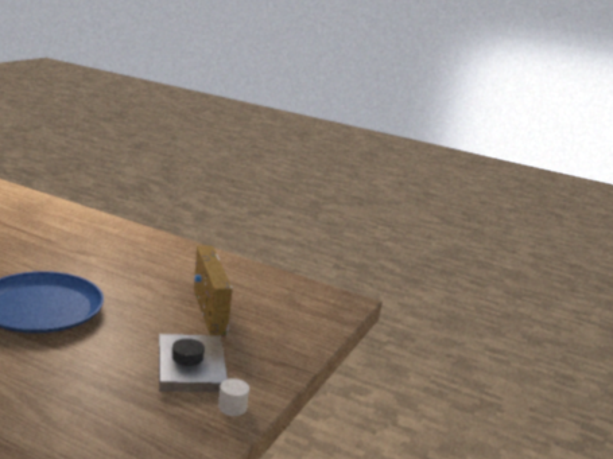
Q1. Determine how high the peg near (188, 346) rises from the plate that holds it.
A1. around 1.3 centimeters

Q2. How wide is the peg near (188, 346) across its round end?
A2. around 3.4 centimeters

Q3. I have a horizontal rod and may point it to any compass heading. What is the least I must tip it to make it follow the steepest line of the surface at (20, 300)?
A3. around 0 deg

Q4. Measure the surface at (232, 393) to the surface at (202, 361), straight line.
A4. around 7.6 centimeters

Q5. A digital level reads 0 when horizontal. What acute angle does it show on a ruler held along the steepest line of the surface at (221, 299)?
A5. around 90 deg

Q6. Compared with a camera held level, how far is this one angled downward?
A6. around 21 deg

